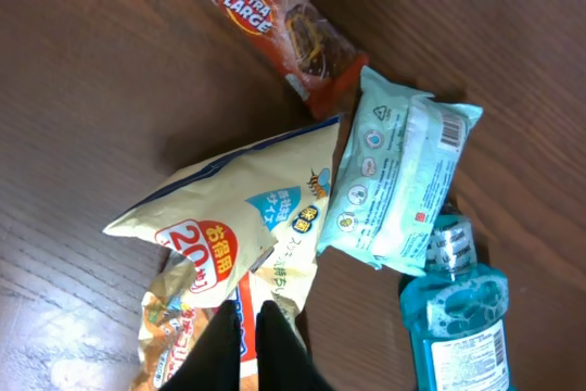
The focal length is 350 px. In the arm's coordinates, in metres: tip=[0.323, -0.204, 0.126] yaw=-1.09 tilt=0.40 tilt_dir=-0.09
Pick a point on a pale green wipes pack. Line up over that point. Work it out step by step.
Pale green wipes pack: at (395, 179)
Where the gripper would land: (213, 258)
Error right in the picture ≈ 0.117 m
Error up in the picture ≈ 0.030 m
Picture right, in the arm's axes = (cos(yaw), sin(yaw)) = (cos(-1.09), sin(-1.09)) = (0.462, -0.887)
Picture up, in the arm's axes = (-sin(yaw), cos(yaw)) = (0.887, 0.462)
Move = error right × picture right + error up × picture up = 0.117 × (0.462, -0.887) + 0.030 × (0.887, 0.462) = (0.081, -0.090) m
Goal = tip + move = (0.323, -0.204) + (0.081, -0.090) = (0.404, -0.294) m
Length of the move = √(0.081² + (-0.090)²) = 0.121 m
Lined up before the move (within 0.02 m)? 0.121 ≥ 0.02, so no
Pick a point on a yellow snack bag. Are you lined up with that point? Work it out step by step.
Yellow snack bag: at (223, 218)
Where the gripper would land: (213, 258)
Error right in the picture ≈ 0.005 m
Error up in the picture ≈ 0.016 m
Picture right, in the arm's axes = (cos(yaw), sin(yaw)) = (cos(-1.09), sin(-1.09)) = (0.462, -0.887)
Picture up, in the arm's axes = (-sin(yaw), cos(yaw)) = (0.887, 0.462)
Move = error right × picture right + error up × picture up = 0.005 × (0.462, -0.887) + 0.016 × (0.887, 0.462) = (0.017, 0.003) m
Goal = tip + move = (0.323, -0.204) + (0.017, 0.003) = (0.340, -0.201) m
Length of the move = √(0.017² + 0.003²) = 0.017 m
Lined up (within 0.02 m)? 0.017 < 0.02, so yes
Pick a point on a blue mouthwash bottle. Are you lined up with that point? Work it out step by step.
Blue mouthwash bottle: at (455, 327)
Where the gripper would land: (213, 258)
Error right in the picture ≈ 0.168 m
Error up in the picture ≈ -0.069 m
Picture right, in the arm's axes = (cos(yaw), sin(yaw)) = (cos(-1.09), sin(-1.09)) = (0.462, -0.887)
Picture up, in the arm's axes = (-sin(yaw), cos(yaw)) = (0.887, 0.462)
Move = error right × picture right + error up × picture up = 0.168 × (0.462, -0.887) + (-0.069) × (0.887, 0.462) = (0.016, -0.181) m
Goal = tip + move = (0.323, -0.204) + (0.016, -0.181) = (0.339, -0.385) m
Length of the move = √(0.016² + (-0.181)²) = 0.182 m
Lined up (within 0.02 m)? 0.182 ≥ 0.02, so no
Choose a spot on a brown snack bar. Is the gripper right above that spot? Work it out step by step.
Brown snack bar: at (292, 34)
Where the gripper would land: (213, 258)
Error right in the picture ≈ 0.052 m
Error up in the picture ≈ 0.114 m
Picture right, in the arm's axes = (cos(yaw), sin(yaw)) = (cos(-1.09), sin(-1.09)) = (0.462, -0.887)
Picture up, in the arm's axes = (-sin(yaw), cos(yaw)) = (0.887, 0.462)
Move = error right × picture right + error up × picture up = 0.052 × (0.462, -0.887) + 0.114 × (0.887, 0.462) = (0.125, 0.007) m
Goal = tip + move = (0.323, -0.204) + (0.125, 0.007) = (0.448, -0.197) m
Length of the move = √(0.125² + 0.007²) = 0.125 m
Lined up (within 0.02 m)? 0.125 ≥ 0.02, so no
